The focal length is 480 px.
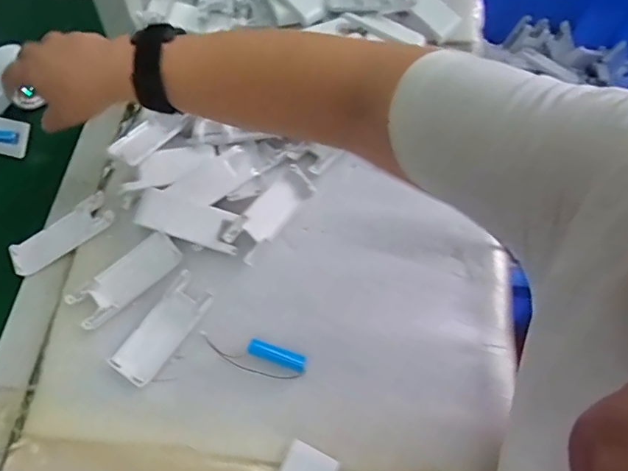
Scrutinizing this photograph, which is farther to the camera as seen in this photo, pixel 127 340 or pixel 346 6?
pixel 346 6

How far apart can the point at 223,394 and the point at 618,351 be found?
10.96 inches

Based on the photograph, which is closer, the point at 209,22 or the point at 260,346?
the point at 260,346

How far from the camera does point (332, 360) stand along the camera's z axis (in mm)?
418

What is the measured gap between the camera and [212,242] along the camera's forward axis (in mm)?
448

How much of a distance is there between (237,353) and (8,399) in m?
0.198

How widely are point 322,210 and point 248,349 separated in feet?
0.528

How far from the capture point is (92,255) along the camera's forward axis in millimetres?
430

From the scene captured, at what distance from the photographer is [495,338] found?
0.432 meters

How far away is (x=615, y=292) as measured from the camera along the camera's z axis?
227mm

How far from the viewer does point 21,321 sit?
40.5 cm

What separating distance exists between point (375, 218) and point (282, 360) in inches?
6.78

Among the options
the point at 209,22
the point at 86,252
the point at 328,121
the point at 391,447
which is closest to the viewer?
the point at 328,121

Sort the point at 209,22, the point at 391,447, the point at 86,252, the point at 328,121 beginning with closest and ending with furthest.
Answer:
the point at 328,121, the point at 391,447, the point at 86,252, the point at 209,22

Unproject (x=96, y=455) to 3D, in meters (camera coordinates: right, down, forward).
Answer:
(-0.172, 0.175, 0.357)

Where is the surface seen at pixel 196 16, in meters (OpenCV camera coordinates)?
(-0.137, -0.253, 0.542)

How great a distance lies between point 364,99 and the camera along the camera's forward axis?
1.091 feet

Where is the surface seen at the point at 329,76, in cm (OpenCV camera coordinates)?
(1.0, -11.1, 34.0)

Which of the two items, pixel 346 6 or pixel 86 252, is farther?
pixel 346 6

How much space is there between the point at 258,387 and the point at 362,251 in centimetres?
16.4

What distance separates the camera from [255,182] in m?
0.477

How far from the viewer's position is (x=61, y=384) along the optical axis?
37.5 centimetres

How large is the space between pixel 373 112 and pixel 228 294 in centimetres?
20.4
